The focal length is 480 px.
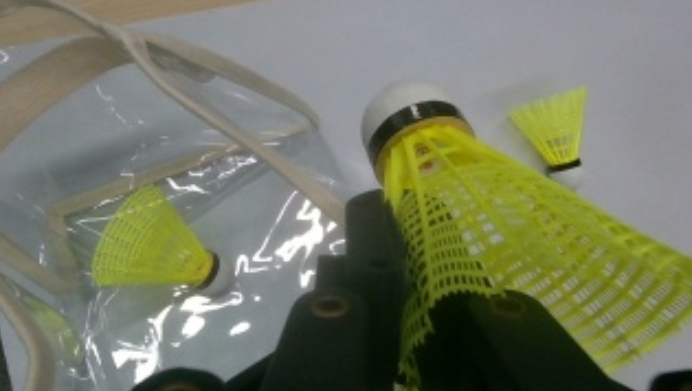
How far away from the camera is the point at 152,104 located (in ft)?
1.215

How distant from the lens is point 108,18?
1.340 feet

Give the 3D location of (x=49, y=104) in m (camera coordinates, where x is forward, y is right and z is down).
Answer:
(0.273, -0.171, -0.052)

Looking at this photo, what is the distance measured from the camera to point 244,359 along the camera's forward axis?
12.66 inches

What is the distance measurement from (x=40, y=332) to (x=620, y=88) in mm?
505

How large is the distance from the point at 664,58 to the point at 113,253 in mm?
540

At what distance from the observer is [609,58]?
47.6 cm

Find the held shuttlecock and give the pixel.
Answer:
(493, 236)

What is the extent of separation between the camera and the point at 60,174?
1.117 ft

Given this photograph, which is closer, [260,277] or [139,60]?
[139,60]

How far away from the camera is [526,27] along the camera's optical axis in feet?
1.541

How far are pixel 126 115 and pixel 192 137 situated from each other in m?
0.054

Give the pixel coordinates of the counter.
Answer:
(649, 47)

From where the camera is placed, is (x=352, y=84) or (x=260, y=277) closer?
(x=260, y=277)

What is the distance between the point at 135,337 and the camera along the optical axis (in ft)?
1.035

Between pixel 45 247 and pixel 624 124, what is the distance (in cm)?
49.4

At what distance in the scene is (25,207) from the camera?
0.327 m

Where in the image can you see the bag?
(12, 146)

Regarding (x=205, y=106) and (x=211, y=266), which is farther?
(x=211, y=266)

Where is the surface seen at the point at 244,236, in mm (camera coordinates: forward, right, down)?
(348, -74, 30)
